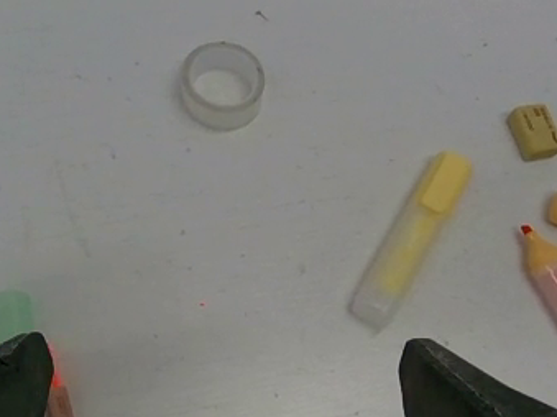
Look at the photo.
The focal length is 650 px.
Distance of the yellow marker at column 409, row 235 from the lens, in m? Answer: 0.366 m
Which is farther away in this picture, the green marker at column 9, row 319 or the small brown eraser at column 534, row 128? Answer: the small brown eraser
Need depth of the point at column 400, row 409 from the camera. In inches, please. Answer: 13.1 in
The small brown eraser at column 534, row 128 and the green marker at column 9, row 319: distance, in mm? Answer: 326 mm
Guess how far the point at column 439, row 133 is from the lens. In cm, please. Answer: 41.4 cm
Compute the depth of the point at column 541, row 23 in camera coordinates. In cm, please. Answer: 46.6 cm
